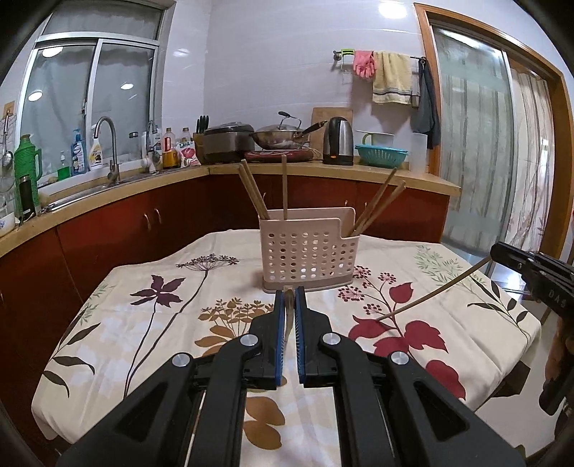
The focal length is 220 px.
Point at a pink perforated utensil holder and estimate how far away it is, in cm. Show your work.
Location: (304, 250)
Edge pixels: (261, 251), (358, 247)
Apparent size = sqrt((358 - 261)^2 + (251 - 247)^2) = 97 px
True size: about 18.0 cm
Distance from the camera = focal length * true size / apparent size = 220 * 18.0 / 97 = 40.8 cm
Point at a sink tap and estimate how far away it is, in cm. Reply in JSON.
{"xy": [114, 179], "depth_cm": 86.4}
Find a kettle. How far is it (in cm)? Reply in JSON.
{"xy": [337, 146], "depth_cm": 89.2}
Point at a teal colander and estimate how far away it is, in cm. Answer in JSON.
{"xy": [389, 158], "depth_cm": 93.8}
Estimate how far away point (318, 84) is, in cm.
114.1
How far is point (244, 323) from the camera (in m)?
0.335
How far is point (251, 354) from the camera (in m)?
0.072
